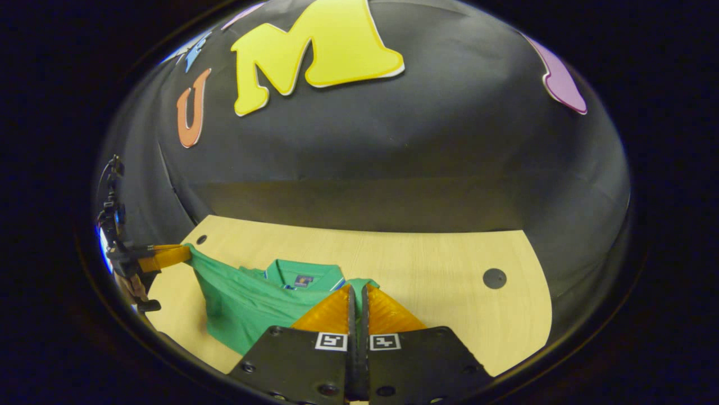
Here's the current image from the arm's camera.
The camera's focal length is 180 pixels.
**Where along the depth axis is the collar at (x=304, y=274), counting from the camera? Tell me briefly.**
Looks like 0.325 m.

**Where along the depth axis is the spot at pixel (x=476, y=284), counting from the camera? Tell me briefly.**
Looks like 0.240 m.

**Where along the depth axis is the spot at pixel (x=328, y=78), counting from the camera? Tell me briefly.**
Looks like 0.196 m.

**Where along the depth axis is the spot at pixel (x=432, y=264), counting from the camera? Tell me briefly.**
Looks like 0.303 m.

**Where along the depth axis is the spot at pixel (x=223, y=174), counting from the camera? Tell me briefly.**
Looks like 0.365 m.

**Where along the depth axis is the spot at pixel (x=486, y=148), counting from the camera? Tell me briefly.**
Looks like 0.202 m.

